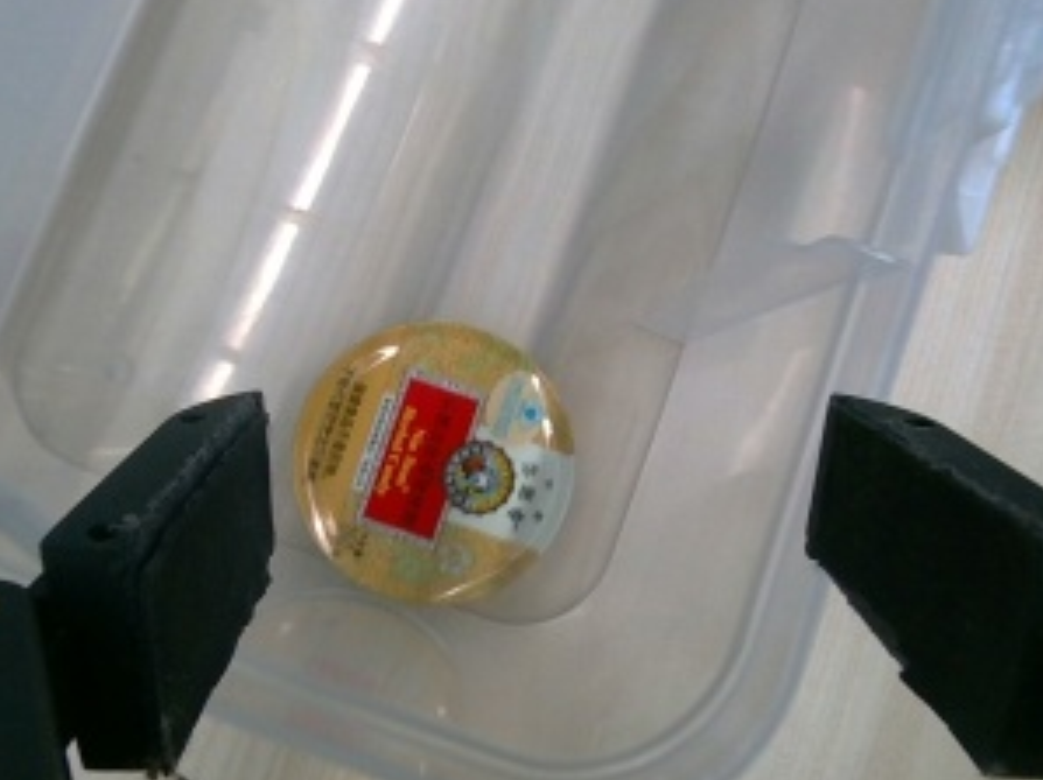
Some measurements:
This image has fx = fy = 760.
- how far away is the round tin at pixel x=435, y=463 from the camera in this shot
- about 18.6 centimetres
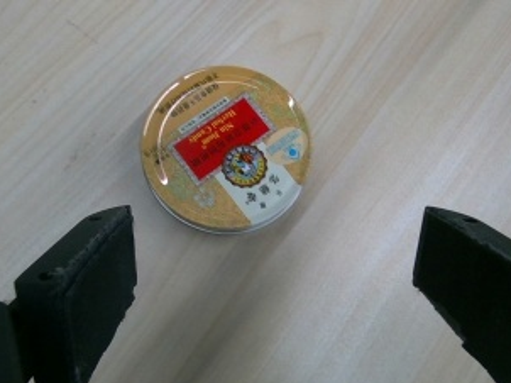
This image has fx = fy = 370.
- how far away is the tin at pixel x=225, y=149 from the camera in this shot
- about 14.8 centimetres
